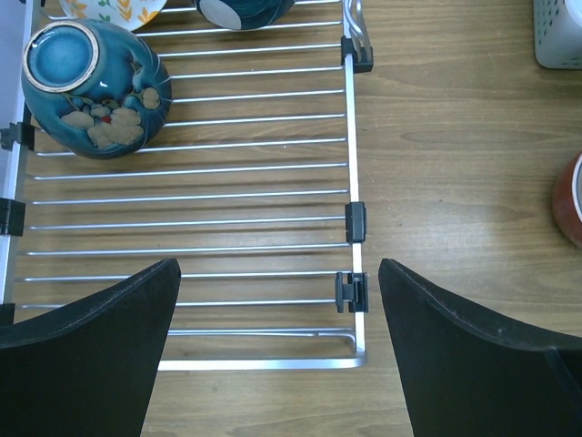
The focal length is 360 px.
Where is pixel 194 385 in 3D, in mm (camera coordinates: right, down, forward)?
(-95, 156, 340)

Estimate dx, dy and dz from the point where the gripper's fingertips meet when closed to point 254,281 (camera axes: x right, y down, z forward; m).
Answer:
(-0.032, 0.039, 0.202)

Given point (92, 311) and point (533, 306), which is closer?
point (92, 311)

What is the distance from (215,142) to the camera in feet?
1.23

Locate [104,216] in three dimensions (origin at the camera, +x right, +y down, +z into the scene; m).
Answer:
(-0.197, -0.007, 0.369)

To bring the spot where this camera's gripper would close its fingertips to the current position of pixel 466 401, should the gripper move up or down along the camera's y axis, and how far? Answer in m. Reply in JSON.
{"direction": "down", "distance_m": 0.020}

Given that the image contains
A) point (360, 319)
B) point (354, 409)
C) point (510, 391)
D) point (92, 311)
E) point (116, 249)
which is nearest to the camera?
point (510, 391)

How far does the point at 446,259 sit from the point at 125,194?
33.3 centimetres

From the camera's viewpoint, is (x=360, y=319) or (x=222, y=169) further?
(x=222, y=169)

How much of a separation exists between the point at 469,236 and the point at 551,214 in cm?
8.4

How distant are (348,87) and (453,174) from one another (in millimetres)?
142

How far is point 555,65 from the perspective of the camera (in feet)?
1.16

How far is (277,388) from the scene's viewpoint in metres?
0.34

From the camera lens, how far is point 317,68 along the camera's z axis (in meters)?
0.38

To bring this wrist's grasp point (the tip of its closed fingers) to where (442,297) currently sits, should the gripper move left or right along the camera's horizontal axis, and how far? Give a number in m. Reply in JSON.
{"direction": "right", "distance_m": 0.048}

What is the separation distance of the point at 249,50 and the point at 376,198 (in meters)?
0.21

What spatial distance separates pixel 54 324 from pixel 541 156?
420 mm

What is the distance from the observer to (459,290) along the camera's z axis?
34.0 centimetres

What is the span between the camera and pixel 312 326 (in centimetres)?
34.3

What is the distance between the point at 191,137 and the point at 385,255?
0.23m

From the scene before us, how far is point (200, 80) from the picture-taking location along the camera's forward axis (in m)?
0.39

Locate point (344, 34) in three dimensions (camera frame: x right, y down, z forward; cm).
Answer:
(4.5, -16.6, 31.1)

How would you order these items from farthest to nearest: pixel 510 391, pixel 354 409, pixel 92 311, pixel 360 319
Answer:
pixel 354 409 > pixel 360 319 > pixel 92 311 > pixel 510 391

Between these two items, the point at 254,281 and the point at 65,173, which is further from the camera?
the point at 65,173

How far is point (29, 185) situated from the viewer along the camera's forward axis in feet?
1.24

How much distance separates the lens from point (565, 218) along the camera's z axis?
1.051ft

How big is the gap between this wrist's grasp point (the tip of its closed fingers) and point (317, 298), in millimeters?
206
